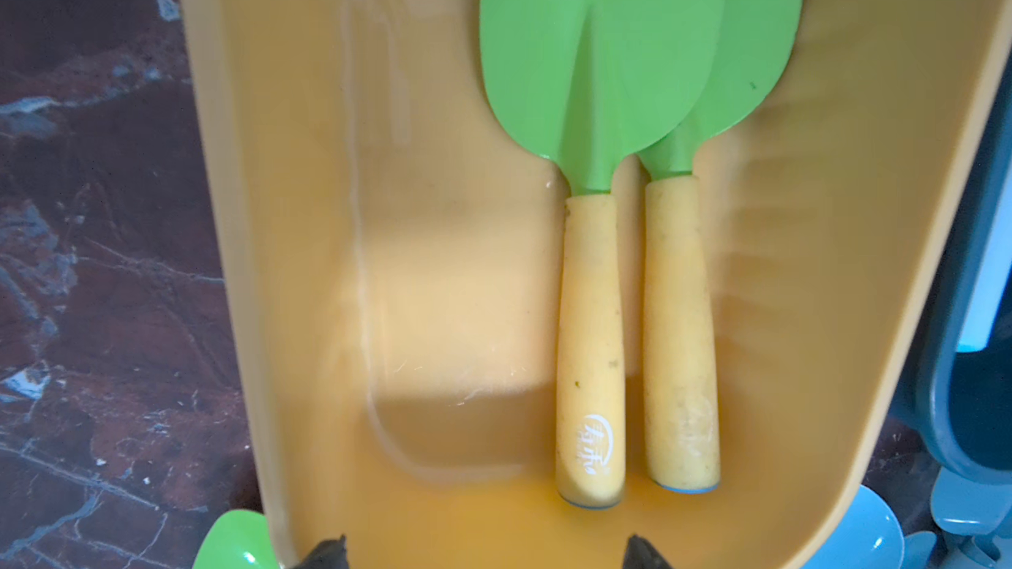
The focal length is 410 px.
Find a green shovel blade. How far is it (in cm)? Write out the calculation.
Position in the image: (597, 34)
Endpoints: (484, 78), (706, 78)
Apparent size = 706 − 484 = 222 px
Real size ≈ 6.9 cm
Distance = focal length × real size / apparent size = 410 × 6.9 / 222 = 12.7 cm
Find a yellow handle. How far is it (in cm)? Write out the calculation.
Position in the image: (589, 384)
Endpoints: (590, 195), (590, 507)
Apparent size = 507 − 195 = 312 px
Real size ≈ 9.9 cm
Distance = focal length × real size / apparent size = 410 × 9.9 / 312 = 13.0 cm
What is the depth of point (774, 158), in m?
0.137
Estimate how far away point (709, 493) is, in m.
0.147
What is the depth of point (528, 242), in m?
0.149
